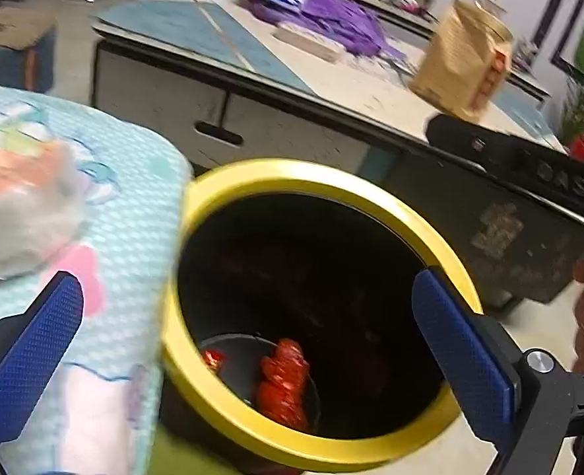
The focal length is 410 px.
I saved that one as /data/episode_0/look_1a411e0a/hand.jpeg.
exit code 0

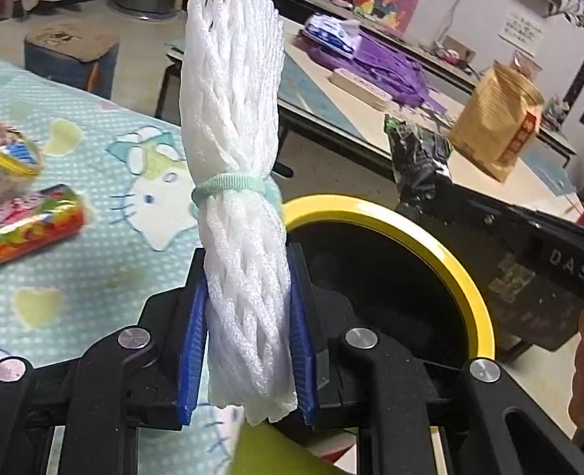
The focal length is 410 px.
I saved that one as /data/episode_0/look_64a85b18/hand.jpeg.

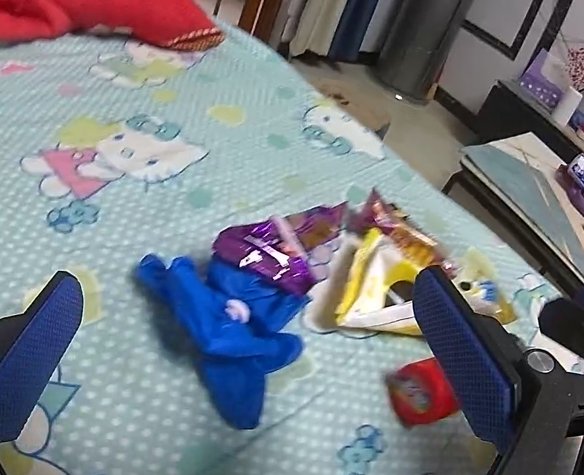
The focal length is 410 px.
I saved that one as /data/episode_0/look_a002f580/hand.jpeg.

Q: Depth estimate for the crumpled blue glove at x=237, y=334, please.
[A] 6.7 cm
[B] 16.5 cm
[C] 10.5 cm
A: B
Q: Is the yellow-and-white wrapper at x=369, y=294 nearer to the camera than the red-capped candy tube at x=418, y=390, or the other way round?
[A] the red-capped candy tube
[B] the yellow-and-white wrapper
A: A
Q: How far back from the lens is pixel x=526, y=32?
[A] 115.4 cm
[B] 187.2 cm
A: B
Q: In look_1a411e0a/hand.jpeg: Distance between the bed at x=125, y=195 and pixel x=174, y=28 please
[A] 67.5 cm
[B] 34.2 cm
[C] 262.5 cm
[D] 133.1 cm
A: A
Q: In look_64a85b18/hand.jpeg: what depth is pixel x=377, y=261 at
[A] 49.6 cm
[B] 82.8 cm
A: A
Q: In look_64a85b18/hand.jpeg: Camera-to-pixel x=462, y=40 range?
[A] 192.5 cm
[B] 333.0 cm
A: A
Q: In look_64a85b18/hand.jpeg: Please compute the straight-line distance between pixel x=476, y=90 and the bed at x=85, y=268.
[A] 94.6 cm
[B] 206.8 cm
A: A
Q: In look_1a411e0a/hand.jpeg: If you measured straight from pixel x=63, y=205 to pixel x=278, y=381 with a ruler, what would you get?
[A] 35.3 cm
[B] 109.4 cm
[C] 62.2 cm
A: A
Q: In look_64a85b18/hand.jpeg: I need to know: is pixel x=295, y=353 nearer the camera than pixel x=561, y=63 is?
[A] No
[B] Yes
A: B
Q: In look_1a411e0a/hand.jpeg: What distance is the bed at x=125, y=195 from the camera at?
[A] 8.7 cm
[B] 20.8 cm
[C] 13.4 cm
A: B
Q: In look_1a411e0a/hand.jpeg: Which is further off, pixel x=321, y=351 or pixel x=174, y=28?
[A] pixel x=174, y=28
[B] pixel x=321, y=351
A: A
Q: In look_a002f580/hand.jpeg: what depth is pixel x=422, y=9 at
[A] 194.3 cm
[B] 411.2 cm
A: A
